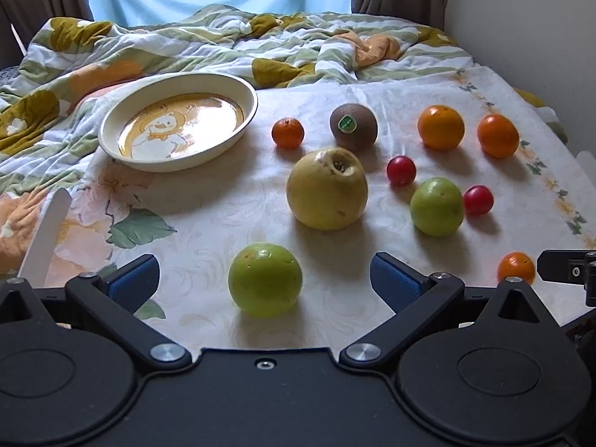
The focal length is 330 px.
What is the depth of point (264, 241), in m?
0.277
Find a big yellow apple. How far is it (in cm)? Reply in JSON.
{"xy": [326, 188], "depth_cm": 24.9}
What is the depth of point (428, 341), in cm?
6.0
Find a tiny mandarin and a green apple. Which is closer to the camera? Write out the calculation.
Tiny mandarin: at (288, 132), depth ≈ 34.7 cm
Green apple: at (264, 280), depth ≈ 20.5 cm
Depths: 20.5 < 34.7
Closer to the camera: green apple
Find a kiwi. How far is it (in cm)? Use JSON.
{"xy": [353, 127], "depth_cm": 33.1}
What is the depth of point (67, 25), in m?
0.924
